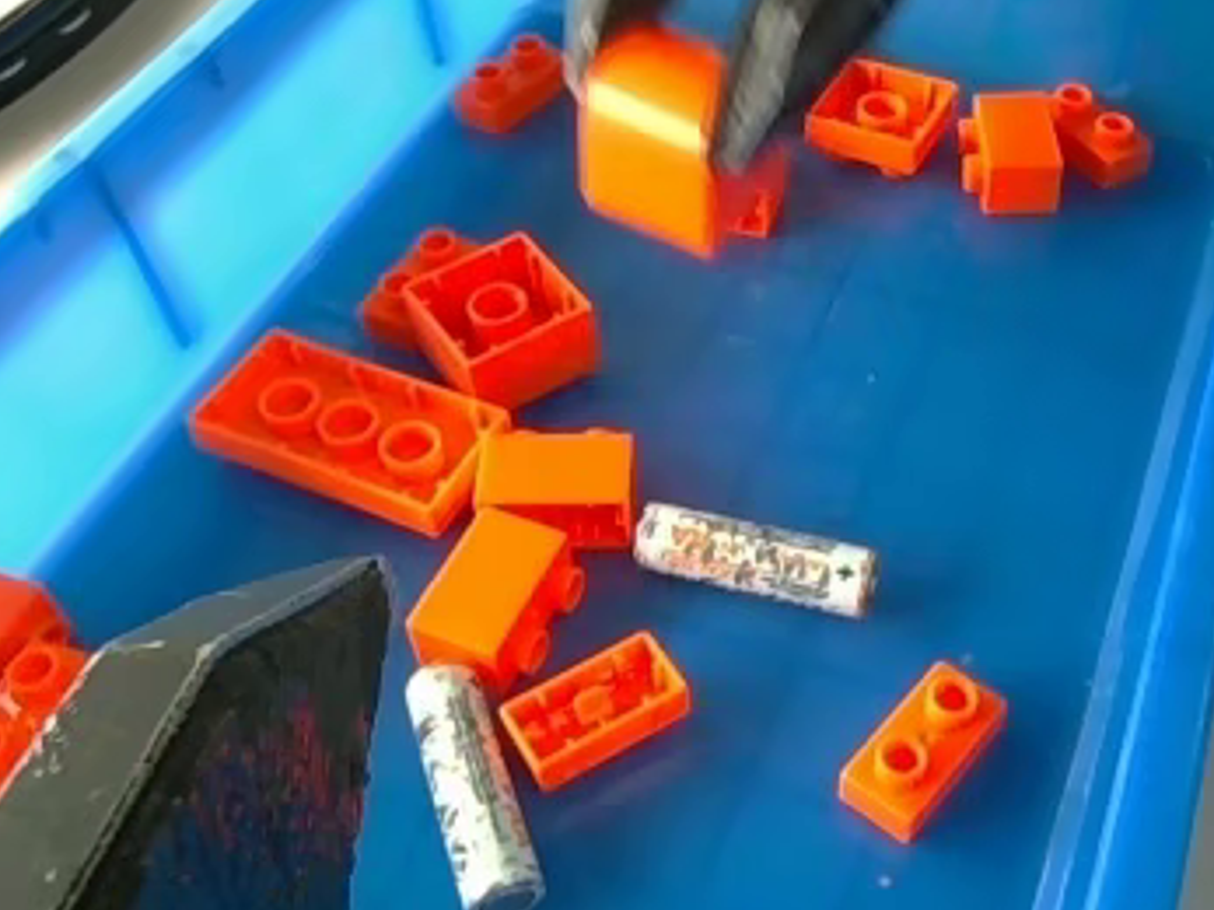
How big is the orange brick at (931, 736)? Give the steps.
Actual size: about 2.9 cm
Opposite edges: (869, 816), (973, 684)
Size in the image = sqrt((973 - 869)^2 + (816 - 684)^2) = 168 px
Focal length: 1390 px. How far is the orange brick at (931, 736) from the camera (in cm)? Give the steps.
Distance from the camera = focal length * actual size / size in the image = 1390 * 2.9 / 168 = 24.0 cm
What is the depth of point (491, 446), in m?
0.272
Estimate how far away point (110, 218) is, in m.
0.272
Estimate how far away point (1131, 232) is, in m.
0.328
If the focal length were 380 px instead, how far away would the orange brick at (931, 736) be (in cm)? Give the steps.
Distance from the camera = focal length * actual size / size in the image = 380 * 2.9 / 168 = 6.6 cm
